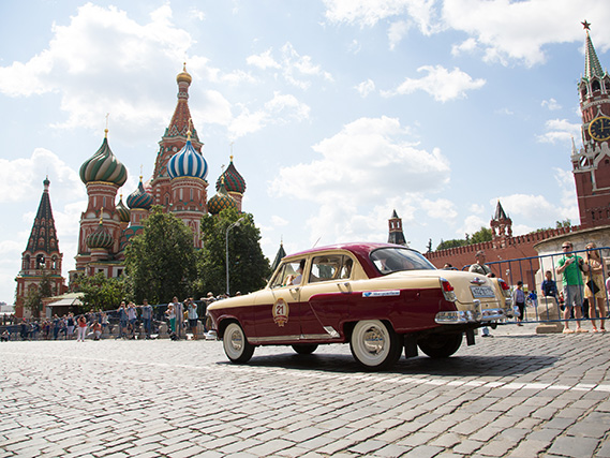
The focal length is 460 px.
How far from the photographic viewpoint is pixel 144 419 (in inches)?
168

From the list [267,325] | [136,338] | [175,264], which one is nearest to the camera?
[267,325]

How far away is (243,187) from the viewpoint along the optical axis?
80.2 metres

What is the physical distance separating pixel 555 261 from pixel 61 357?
55.2ft

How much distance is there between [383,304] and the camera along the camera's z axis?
239 inches

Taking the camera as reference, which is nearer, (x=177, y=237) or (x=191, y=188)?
(x=177, y=237)

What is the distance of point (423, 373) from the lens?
18.9 ft

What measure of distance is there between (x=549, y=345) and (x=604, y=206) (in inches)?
3116

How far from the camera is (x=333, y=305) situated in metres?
6.64

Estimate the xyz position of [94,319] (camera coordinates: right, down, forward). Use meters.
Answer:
(-12.07, 5.19, 26.62)

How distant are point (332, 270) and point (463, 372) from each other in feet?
7.86

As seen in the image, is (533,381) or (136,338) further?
(136,338)

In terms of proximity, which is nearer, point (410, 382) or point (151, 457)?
point (151, 457)

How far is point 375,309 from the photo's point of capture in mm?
6132

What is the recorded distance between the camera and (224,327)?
28.7ft

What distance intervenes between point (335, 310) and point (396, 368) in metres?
1.17

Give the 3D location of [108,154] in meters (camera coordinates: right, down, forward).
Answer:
(-32.02, -12.06, 75.59)

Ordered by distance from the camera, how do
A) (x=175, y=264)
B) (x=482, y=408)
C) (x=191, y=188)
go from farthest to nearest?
(x=191, y=188) > (x=175, y=264) > (x=482, y=408)

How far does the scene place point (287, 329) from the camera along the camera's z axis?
7287 mm

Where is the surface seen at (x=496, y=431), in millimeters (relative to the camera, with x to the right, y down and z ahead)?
(1359, 1436, 3202)

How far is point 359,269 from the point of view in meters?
6.66

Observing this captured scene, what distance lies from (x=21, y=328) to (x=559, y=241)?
38.9 metres

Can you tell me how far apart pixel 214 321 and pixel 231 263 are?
3881cm
